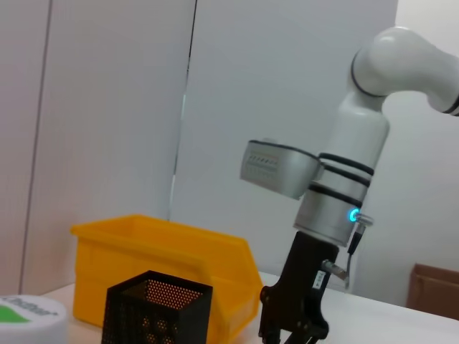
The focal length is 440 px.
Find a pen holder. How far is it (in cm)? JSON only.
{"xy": [158, 310], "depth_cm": 35.4}
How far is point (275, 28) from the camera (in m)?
0.901
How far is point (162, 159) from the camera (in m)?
0.905
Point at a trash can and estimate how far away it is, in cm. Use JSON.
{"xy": [165, 261], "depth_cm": 48.8}
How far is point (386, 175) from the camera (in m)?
2.831
